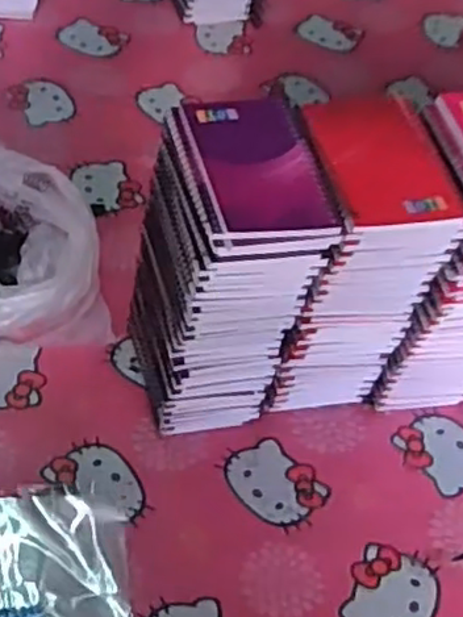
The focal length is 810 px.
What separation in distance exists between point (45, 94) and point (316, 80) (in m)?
0.35

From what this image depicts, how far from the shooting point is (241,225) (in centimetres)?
53.4

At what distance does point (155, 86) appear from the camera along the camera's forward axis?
105.0cm

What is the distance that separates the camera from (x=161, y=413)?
713 mm

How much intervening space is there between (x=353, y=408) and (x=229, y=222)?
1.027 feet

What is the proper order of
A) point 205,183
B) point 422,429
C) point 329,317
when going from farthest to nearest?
point 422,429, point 329,317, point 205,183

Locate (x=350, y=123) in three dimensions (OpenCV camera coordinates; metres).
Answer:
(0.085, -0.135, 0.647)

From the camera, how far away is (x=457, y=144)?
0.64 meters

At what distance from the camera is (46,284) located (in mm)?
741

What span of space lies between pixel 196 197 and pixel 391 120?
0.587ft

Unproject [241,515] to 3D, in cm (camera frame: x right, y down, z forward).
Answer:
(0.8, 17.8, 68.5)

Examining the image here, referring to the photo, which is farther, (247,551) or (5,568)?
(247,551)

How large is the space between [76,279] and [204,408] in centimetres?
18.0

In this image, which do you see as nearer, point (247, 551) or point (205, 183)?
point (205, 183)

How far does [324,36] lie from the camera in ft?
3.88

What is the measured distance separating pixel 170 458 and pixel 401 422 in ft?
0.73

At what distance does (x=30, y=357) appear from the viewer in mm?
740

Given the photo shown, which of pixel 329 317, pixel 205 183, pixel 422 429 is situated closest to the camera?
pixel 205 183

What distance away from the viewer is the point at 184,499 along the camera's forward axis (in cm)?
68.0

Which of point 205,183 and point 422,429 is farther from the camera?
point 422,429

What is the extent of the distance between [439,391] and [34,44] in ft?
2.22

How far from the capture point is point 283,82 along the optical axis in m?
1.10

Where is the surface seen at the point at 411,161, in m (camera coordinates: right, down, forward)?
(0.125, -0.102, 0.625)
